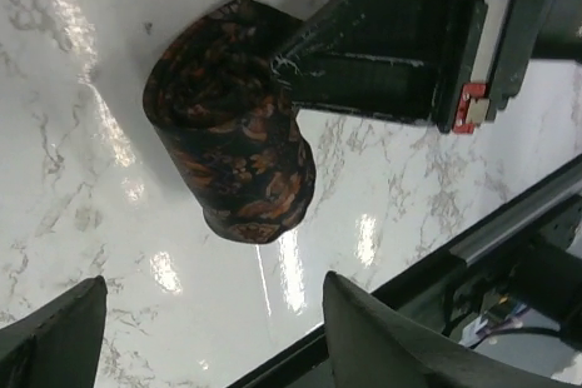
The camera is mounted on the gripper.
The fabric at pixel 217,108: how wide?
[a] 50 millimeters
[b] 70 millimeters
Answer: a
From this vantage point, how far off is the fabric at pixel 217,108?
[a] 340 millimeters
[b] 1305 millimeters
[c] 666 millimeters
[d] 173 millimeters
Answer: d
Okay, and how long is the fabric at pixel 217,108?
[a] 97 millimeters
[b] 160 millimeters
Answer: a
